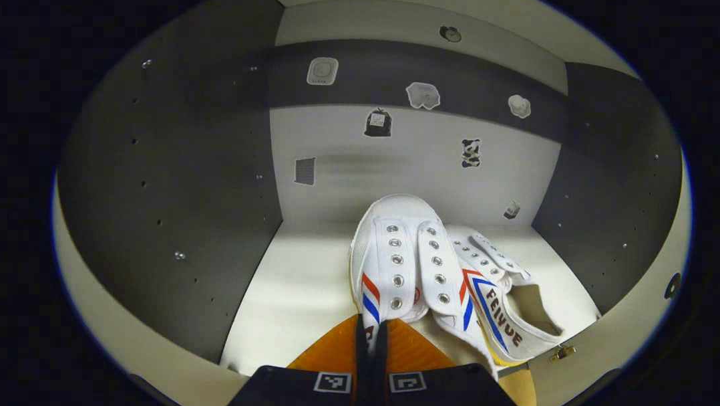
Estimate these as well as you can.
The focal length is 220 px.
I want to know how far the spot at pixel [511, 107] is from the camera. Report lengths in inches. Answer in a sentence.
That's 8.3 inches.
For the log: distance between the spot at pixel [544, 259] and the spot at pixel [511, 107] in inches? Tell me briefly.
Looks like 10.3 inches.
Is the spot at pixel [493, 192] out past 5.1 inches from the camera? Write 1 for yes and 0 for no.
1
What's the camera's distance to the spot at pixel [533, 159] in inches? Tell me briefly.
Roughly 10.1 inches.
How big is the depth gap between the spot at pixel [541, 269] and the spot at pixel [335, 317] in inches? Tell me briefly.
1.4 inches farther.
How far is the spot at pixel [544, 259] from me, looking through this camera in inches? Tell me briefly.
Depth: 8.9 inches.
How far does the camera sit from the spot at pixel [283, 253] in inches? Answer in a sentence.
It's roughly 10.1 inches from the lens.
